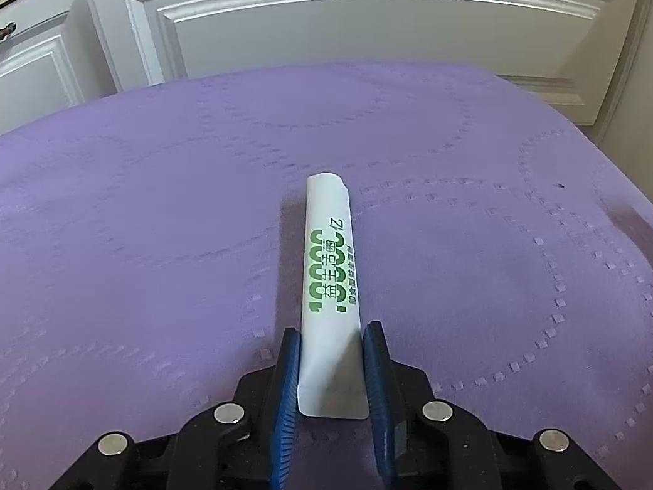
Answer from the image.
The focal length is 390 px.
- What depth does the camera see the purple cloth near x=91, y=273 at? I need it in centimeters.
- Roughly 14.8 centimeters from the viewpoint.
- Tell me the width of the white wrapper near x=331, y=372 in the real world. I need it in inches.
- Roughly 0.7 inches.
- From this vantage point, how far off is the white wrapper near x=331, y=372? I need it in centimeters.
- 11.1 centimeters.
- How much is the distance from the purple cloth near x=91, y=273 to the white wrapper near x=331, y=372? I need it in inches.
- It comes to 4.6 inches.
